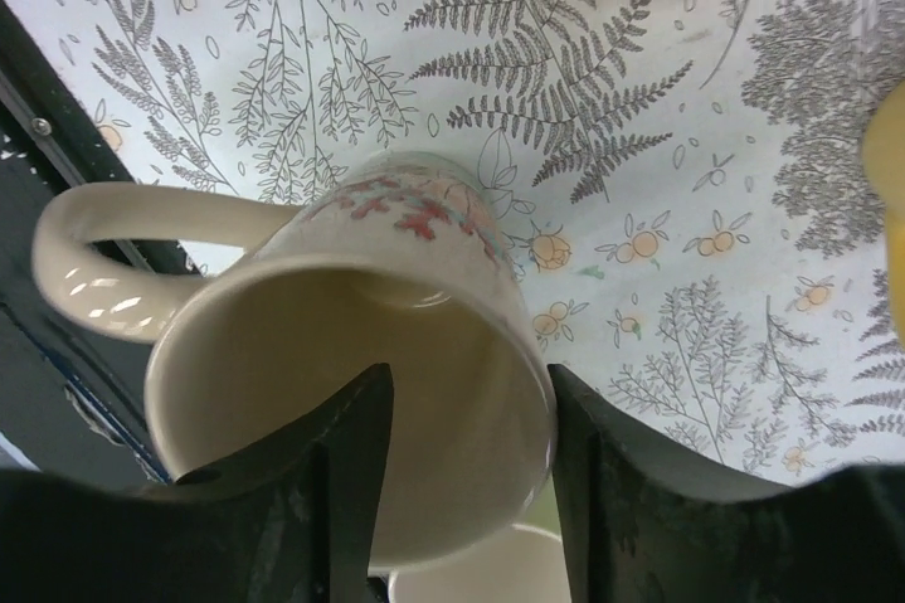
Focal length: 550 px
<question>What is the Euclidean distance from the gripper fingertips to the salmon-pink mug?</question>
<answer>11.0 cm</answer>
